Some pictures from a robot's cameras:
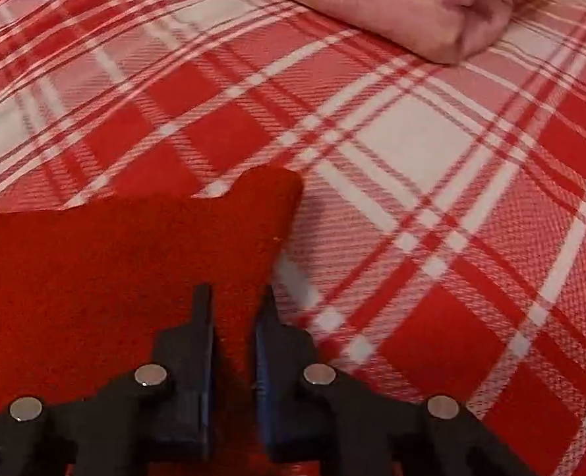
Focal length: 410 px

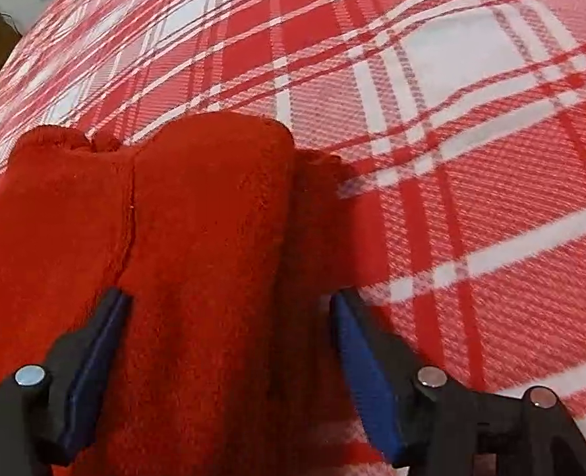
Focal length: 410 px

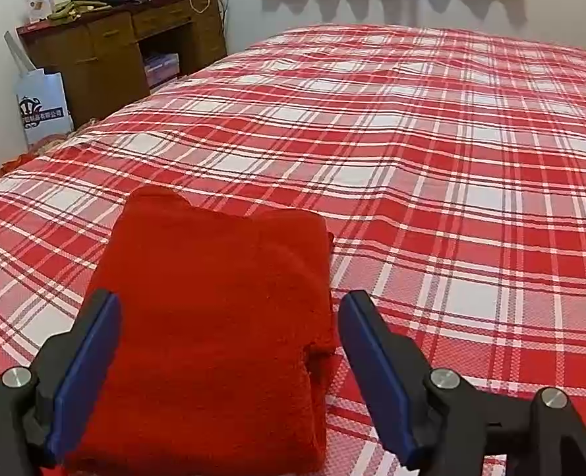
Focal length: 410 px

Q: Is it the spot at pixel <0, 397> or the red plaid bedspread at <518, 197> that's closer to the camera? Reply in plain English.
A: It's the spot at pixel <0, 397>.
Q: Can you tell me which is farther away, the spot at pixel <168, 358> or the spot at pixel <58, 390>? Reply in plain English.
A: That would be the spot at pixel <168, 358>.
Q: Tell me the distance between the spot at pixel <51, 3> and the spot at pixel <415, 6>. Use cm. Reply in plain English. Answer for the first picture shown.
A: Close to 27.8 cm.
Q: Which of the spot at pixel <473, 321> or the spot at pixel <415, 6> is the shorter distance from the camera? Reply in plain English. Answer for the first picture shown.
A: The spot at pixel <473, 321>, I think.
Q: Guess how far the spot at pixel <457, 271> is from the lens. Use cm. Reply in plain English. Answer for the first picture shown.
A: Depth: 14.7 cm.
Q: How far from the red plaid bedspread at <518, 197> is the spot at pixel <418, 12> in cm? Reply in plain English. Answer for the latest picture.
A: I'd say 193.0 cm.
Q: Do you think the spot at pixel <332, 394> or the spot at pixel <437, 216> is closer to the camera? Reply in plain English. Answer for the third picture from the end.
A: It looks like the spot at pixel <332, 394> is nearer.
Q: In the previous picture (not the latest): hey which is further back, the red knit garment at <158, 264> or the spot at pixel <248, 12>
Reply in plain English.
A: I think the spot at pixel <248, 12>.
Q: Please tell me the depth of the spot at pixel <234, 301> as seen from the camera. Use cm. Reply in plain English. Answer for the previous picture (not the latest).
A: It's 10.9 cm away.
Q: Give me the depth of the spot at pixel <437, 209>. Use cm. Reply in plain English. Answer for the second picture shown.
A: 12.1 cm.
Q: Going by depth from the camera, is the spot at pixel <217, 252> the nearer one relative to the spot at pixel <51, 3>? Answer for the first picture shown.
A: Yep
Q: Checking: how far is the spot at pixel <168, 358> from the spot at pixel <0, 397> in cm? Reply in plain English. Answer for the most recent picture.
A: approx 16.6 cm
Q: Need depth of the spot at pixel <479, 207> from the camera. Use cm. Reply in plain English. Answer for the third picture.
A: I'd estimate 40.4 cm.
